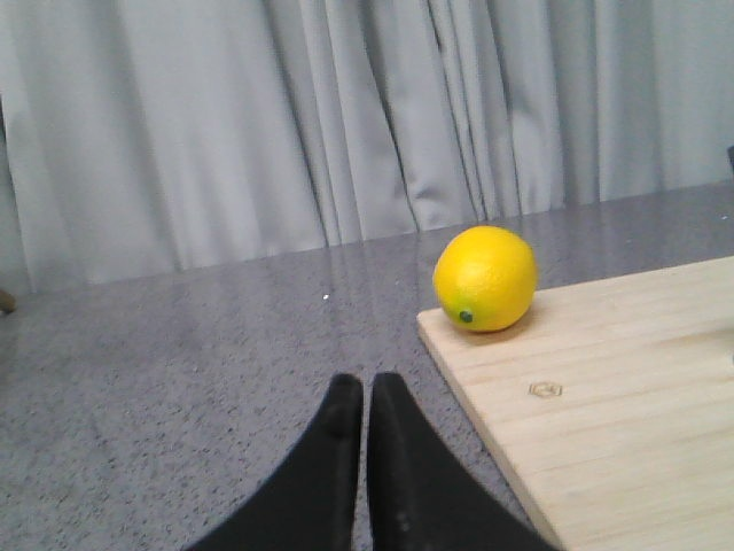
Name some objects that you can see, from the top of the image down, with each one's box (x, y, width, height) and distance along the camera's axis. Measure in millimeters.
gray curtain: [0, 0, 734, 293]; 701 mm
yellow lemon: [434, 226, 104, 106]; 350 mm
wooden cutting board: [417, 257, 317, 294]; 280 mm

